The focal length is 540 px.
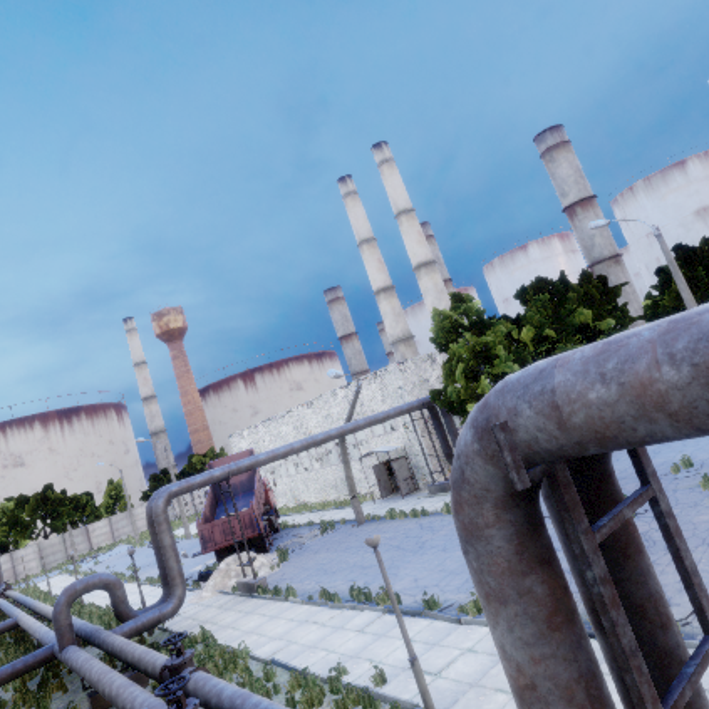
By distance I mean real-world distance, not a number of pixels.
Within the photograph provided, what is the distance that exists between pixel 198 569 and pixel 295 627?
1862cm

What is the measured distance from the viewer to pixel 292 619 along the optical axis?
18.2 meters

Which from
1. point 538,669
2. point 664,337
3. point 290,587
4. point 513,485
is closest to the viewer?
point 664,337

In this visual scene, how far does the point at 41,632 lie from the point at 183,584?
794 cm

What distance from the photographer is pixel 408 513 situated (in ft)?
91.7

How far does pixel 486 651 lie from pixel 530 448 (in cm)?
1053

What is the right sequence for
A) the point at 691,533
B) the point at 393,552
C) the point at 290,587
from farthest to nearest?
the point at 393,552 > the point at 290,587 > the point at 691,533

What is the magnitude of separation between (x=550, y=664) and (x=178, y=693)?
929cm

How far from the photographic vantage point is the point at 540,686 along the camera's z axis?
3380 mm

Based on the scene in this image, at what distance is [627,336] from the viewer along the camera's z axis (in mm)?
2721

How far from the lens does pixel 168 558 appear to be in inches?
826

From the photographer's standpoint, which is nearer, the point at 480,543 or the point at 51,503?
the point at 480,543

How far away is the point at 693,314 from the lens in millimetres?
2481

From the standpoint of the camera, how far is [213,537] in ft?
94.1

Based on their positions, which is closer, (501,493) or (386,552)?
(501,493)

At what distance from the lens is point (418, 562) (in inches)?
774

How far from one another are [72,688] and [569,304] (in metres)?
29.9

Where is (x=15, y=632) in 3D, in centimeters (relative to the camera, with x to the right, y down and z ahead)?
(-1932, 1576, 3164)

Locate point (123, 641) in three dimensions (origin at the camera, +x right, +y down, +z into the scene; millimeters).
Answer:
(-7231, 8894, 17373)

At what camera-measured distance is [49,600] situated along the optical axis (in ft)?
130

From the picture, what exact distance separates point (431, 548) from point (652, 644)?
17.6 m

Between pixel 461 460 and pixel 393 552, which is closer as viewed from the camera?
pixel 461 460

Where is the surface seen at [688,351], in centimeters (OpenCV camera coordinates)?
(148, -2, 239)
